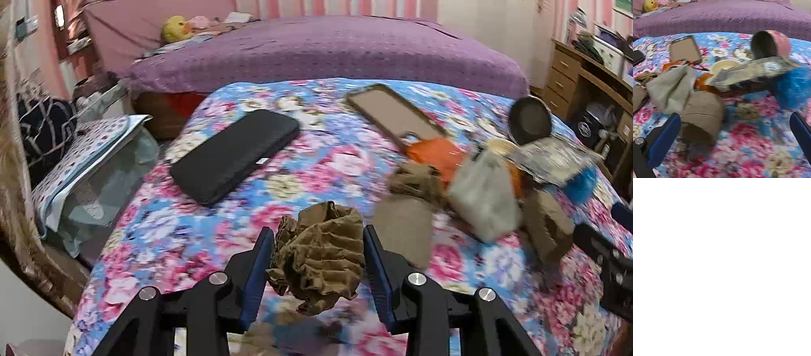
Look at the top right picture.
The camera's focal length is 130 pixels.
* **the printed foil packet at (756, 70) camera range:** 16.6 cm
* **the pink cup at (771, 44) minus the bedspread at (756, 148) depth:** 9.0 cm
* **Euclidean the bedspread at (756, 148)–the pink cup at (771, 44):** 18.8 cm
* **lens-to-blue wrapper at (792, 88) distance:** 15.9 cm
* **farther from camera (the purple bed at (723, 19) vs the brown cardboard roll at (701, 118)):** The purple bed
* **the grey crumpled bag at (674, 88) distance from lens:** 20.0 cm
